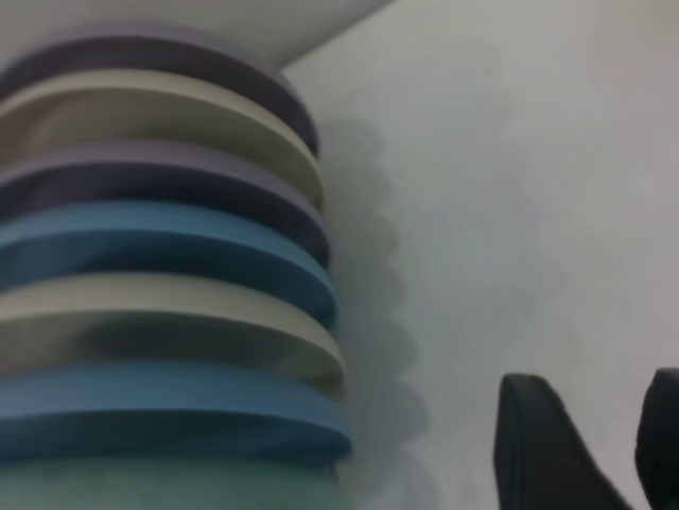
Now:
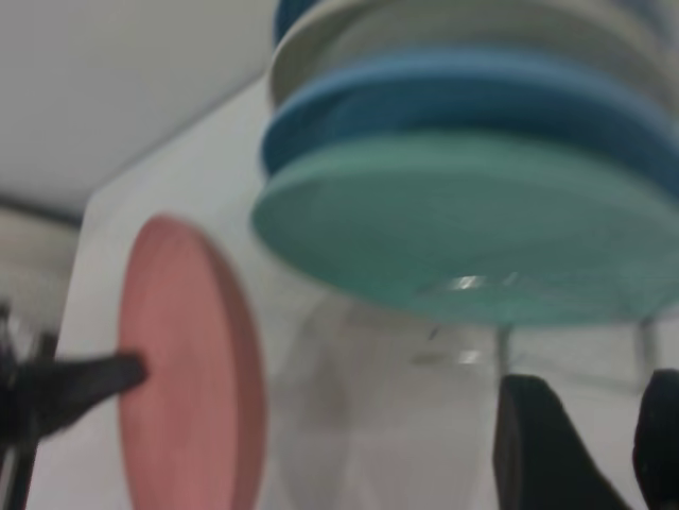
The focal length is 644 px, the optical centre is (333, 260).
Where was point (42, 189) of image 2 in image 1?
out of view
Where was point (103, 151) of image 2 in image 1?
out of view
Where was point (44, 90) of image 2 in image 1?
out of view
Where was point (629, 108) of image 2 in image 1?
[264, 419]
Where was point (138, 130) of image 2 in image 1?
out of view
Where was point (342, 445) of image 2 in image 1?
out of view
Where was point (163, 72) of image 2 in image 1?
out of view
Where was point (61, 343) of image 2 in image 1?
out of view
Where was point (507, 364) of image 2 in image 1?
out of view
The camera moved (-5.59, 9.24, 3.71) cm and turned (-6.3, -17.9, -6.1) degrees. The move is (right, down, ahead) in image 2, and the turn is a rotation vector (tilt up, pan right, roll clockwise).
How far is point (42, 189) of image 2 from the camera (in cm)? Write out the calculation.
In image 1: out of view, so can't triangulate
Estimated depth ≈ 102.9 cm
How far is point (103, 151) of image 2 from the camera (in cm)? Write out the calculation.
In image 1: out of view, so can't triangulate
Estimated depth ≈ 91.7 cm
